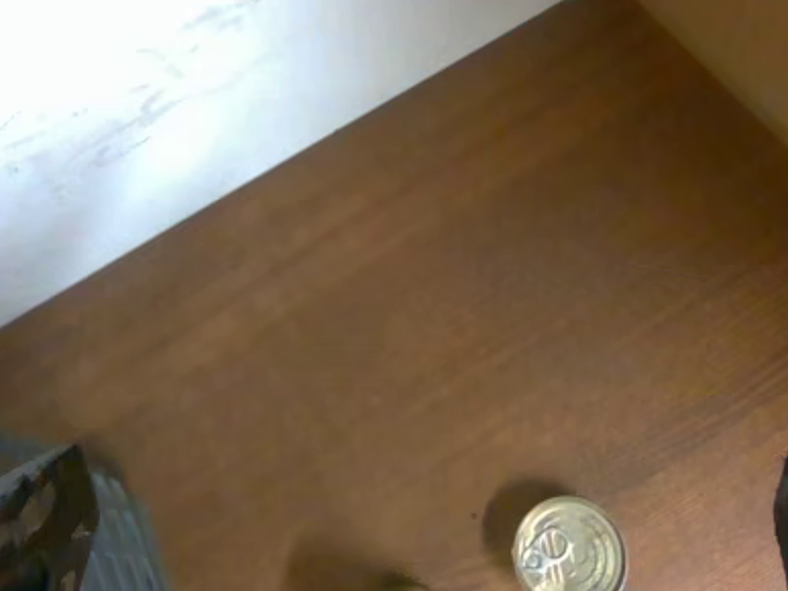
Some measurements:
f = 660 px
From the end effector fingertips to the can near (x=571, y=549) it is 400 millimeters.
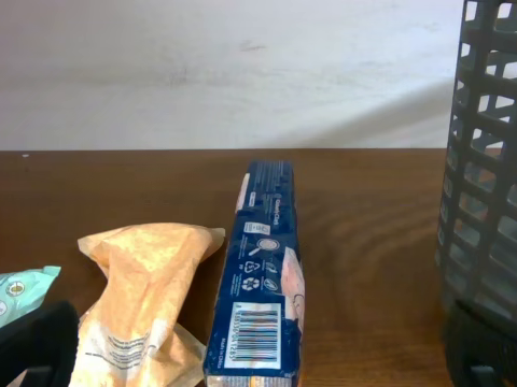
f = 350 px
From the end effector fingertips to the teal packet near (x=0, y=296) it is 294 millimeters.
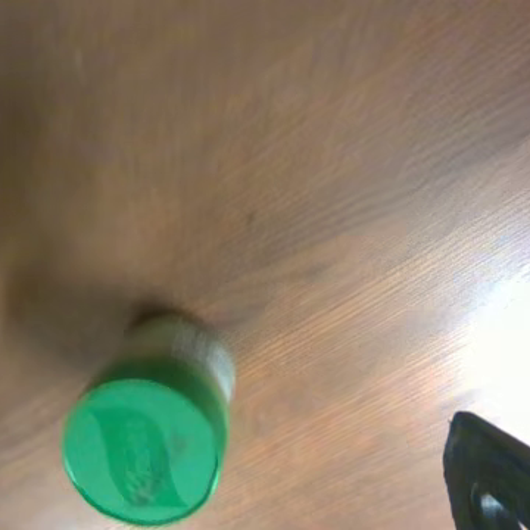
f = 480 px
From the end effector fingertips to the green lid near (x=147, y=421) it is 100 millimeters.
